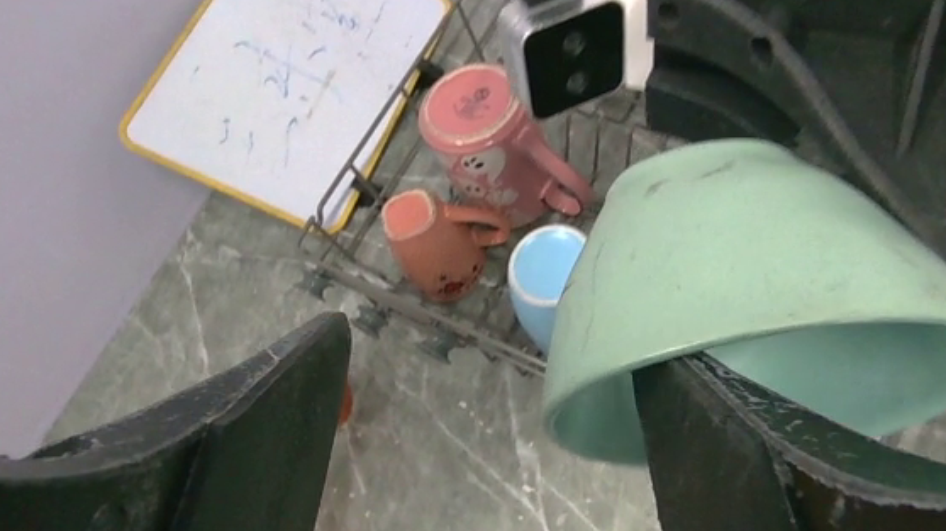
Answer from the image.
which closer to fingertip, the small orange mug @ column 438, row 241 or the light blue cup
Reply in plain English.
It's the light blue cup that's closer.
